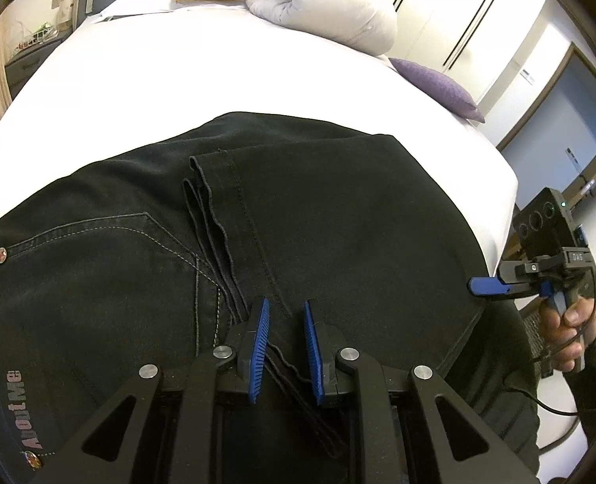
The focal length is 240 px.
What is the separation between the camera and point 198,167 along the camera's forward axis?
149 mm

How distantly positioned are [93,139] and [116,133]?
30mm

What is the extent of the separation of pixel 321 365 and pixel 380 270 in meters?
0.096

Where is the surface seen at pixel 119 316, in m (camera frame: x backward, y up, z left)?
(-0.101, -0.040, 0.097)

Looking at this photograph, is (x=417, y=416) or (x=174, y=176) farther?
(x=174, y=176)

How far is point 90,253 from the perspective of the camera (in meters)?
0.109

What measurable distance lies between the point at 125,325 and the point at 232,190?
0.107 metres

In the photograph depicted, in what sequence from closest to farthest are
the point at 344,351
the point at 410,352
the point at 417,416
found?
the point at 417,416 < the point at 344,351 < the point at 410,352

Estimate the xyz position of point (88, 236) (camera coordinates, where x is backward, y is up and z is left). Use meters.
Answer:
(-0.112, 0.006, 0.134)

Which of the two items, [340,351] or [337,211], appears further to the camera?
[337,211]

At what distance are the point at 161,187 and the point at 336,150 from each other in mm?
141

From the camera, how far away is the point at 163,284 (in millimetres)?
119

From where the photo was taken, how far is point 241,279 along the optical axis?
5.19 inches

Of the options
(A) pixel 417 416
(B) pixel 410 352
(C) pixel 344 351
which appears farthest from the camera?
(B) pixel 410 352

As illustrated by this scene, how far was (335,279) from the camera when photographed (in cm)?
14.9

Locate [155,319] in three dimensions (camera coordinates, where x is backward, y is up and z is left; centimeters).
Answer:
(-10.8, -4.1, 7.6)

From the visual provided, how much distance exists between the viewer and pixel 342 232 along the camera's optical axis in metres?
0.165

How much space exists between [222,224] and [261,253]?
0.098ft

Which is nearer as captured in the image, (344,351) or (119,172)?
(344,351)

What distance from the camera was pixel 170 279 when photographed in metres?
0.122

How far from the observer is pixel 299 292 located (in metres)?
0.138

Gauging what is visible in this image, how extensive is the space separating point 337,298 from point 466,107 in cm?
100.5

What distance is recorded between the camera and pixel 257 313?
112 mm
